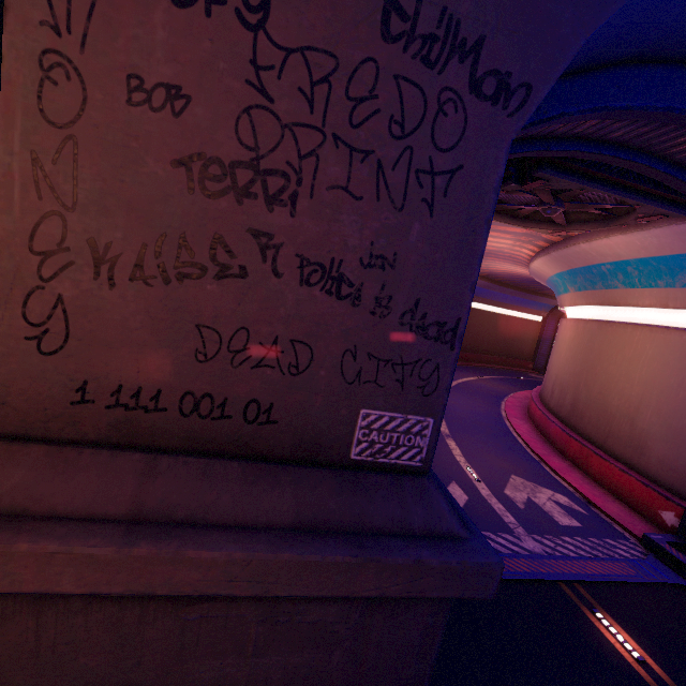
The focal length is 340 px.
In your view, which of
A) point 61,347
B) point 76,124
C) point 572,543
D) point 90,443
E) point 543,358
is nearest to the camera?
point 76,124

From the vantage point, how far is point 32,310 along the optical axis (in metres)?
3.13

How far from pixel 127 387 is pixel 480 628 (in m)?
8.84

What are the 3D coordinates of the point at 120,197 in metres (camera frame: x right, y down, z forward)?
(-2.00, -1.31, 3.08)

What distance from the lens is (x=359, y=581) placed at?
3406 millimetres

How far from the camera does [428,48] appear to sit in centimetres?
329

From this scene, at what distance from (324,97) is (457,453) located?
16.5 meters

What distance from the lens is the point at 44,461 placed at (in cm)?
325

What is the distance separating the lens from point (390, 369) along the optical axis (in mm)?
3818

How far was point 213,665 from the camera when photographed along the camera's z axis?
3.62 metres

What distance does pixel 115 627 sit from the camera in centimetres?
336

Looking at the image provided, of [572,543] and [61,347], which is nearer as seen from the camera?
[61,347]

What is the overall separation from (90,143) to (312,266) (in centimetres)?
217

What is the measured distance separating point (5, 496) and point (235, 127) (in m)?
3.90

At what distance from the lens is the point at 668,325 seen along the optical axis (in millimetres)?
15078

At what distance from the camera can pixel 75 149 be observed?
296 cm

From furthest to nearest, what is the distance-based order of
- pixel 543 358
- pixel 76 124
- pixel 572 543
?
pixel 543 358, pixel 572 543, pixel 76 124

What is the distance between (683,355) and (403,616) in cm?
1658

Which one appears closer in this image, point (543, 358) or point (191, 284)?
point (191, 284)

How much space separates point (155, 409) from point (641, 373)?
19510 mm

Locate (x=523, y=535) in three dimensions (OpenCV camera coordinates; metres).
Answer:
(5.90, 6.29, 11.21)

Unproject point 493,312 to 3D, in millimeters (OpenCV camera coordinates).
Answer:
(21761, -4414, 49562)

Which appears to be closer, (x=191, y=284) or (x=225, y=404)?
(x=191, y=284)
